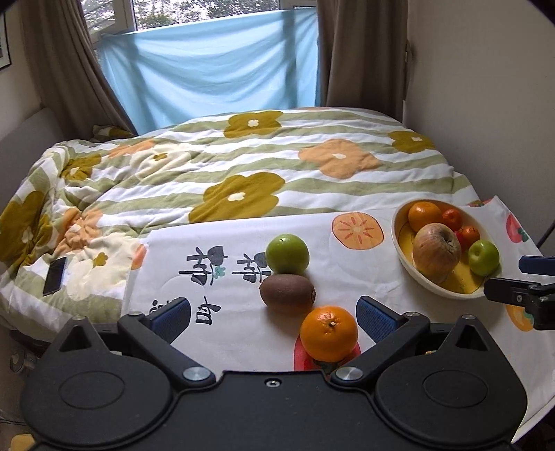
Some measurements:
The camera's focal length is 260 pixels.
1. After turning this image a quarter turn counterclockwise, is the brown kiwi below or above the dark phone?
Above
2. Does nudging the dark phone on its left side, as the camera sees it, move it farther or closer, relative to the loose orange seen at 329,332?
Closer
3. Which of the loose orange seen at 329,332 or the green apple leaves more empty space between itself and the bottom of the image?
The green apple
